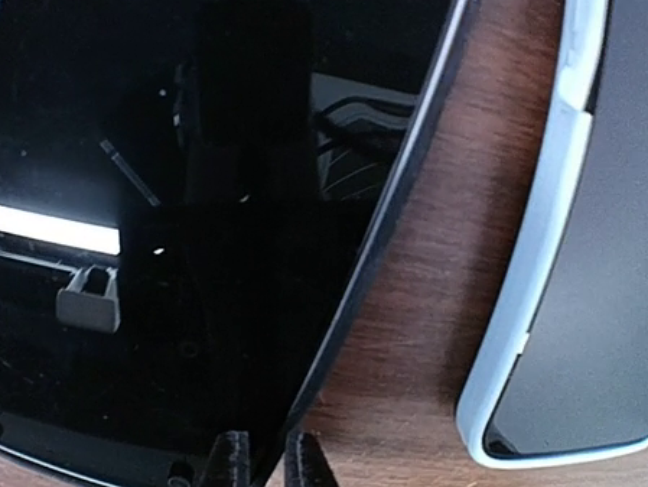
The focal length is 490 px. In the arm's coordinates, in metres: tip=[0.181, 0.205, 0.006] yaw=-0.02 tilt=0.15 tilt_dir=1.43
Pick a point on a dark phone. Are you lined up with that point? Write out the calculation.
Dark phone: pixel (209, 57)
Spot straight below the gripper: (275, 457)
Gap right in the picture ≈ -0.008 m
Gap up in the picture ≈ 0.079 m
Picture right, in the arm's axes = (cos(yaw), sin(yaw)) = (cos(-0.02), sin(-0.02)) = (1.000, -0.020)
Picture up, in the arm's axes = (-sin(yaw), cos(yaw)) = (0.020, 1.000)
Move = gap right × picture right + gap up × picture up = -0.008 × (1.000, -0.020) + 0.079 × (0.020, 1.000) = (-0.006, 0.079) m
New position = tip + move = (0.181, 0.205) + (-0.006, 0.079) = (0.175, 0.284) m
Length of the move = √((-0.006)² + 0.079²) = 0.079 m
Lined up (within 0.02 m)? 0.079 ≥ 0.02, so no
